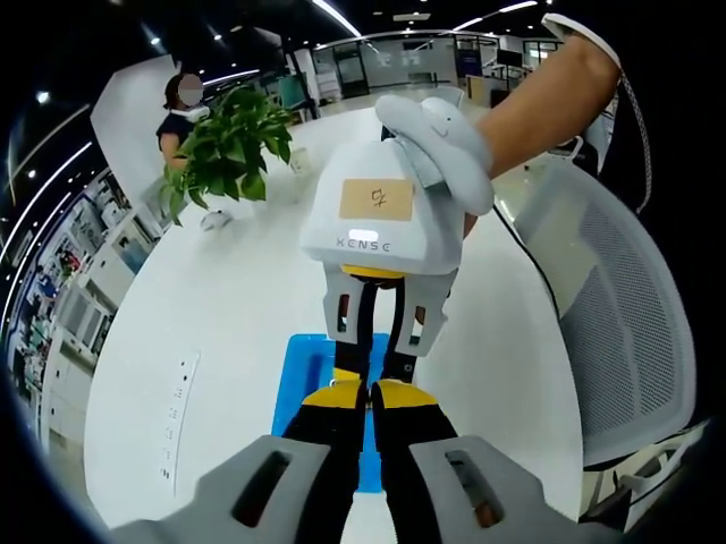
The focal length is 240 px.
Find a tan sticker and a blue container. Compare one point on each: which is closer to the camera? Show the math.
Tan sticker: at (369, 198), depth ≈ 8.0 cm
Blue container: at (311, 351), depth ≈ 28.7 cm
Comparison: 8.0 < 28.7
Closer to the camera: tan sticker
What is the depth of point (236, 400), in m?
0.270
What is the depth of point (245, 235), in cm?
54.3
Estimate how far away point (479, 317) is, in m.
0.292
